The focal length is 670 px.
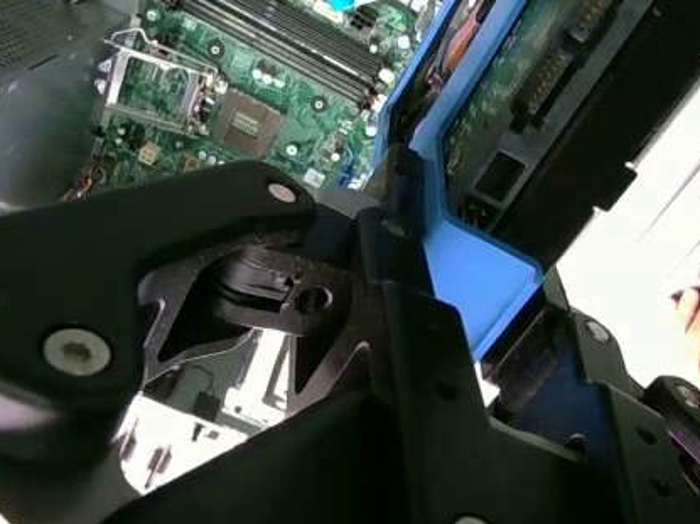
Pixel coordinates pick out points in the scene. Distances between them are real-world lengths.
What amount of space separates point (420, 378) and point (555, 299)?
0.063 meters

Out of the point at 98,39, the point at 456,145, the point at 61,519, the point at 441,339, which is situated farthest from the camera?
the point at 98,39

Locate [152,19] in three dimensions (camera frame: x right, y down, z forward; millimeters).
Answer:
(-125, -155, 439)

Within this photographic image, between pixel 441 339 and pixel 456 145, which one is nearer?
pixel 441 339

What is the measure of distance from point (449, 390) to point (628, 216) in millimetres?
451

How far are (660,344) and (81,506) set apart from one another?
0.535 meters

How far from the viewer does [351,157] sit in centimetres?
46.9

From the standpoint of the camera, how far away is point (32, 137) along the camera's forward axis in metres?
0.393

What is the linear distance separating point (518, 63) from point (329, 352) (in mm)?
72

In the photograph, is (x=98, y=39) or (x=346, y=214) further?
(x=98, y=39)

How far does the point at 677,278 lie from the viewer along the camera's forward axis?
0.505 meters

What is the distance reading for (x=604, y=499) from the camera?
0.083 m

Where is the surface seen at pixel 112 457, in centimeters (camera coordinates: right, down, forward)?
(-2.5, 2.1, 7.4)

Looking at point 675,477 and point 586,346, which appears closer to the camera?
point 675,477

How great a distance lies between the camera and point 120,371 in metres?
0.070

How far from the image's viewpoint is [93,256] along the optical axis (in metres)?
0.082

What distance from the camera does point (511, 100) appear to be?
131mm

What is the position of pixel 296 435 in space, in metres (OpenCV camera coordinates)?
(-0.006, 0.020, 0.076)

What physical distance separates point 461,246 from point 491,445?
0.056 meters

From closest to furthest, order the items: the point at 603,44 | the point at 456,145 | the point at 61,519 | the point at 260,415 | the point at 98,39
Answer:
the point at 61,519 < the point at 603,44 < the point at 456,145 < the point at 98,39 < the point at 260,415

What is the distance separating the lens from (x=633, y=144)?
0.119 metres

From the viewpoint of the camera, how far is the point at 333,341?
11.1cm
